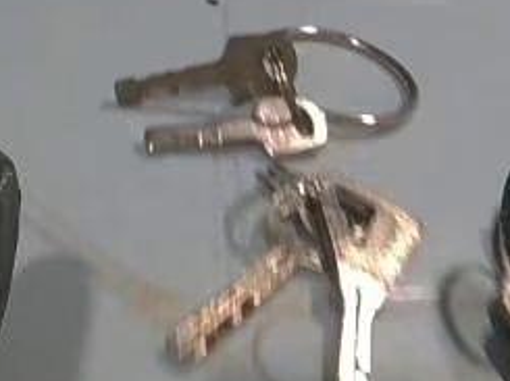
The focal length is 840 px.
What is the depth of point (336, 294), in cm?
14.7
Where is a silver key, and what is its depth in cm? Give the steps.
Location: (269, 123)
Edge pixels: (150, 128), (325, 128)
Size in pixels = 325 - 150 = 175 px
True size ≈ 3.8 cm
Distance = focal length · true size / size in pixels = 840 · 3.8 / 175 = 18.2 cm
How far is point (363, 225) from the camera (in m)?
0.160
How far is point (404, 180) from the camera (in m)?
0.174
